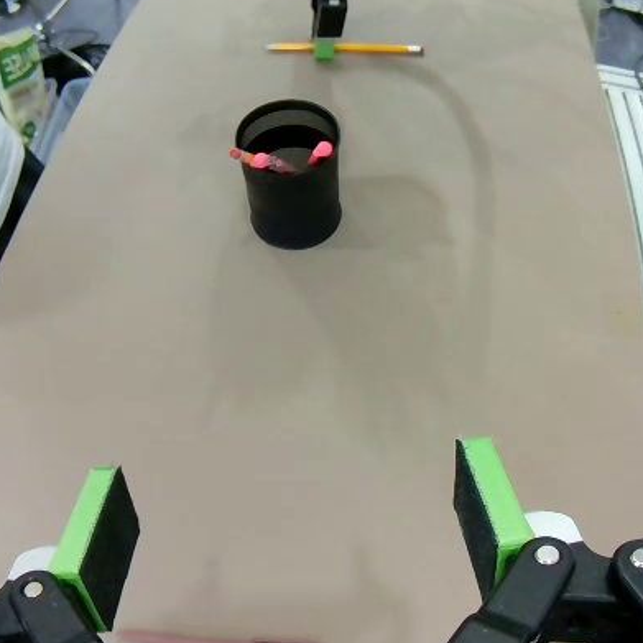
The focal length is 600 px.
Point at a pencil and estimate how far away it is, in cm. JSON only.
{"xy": [272, 46], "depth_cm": 65.8}
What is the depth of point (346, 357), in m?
0.467
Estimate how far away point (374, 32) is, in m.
0.664
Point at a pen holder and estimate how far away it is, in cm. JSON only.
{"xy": [293, 208], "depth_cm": 47.0}
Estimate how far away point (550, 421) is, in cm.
42.5
